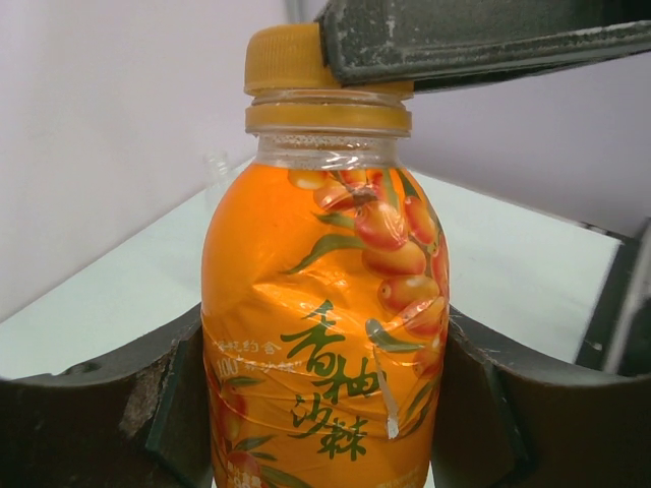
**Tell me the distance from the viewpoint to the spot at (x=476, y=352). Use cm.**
9.2

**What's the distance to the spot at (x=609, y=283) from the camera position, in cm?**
57.6

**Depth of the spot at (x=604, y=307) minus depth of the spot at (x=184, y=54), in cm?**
-13.7

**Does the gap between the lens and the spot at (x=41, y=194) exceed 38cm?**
Yes

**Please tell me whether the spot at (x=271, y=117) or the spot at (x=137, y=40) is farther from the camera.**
spot at (x=137, y=40)

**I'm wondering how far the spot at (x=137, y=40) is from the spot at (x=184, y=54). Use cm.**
8.5

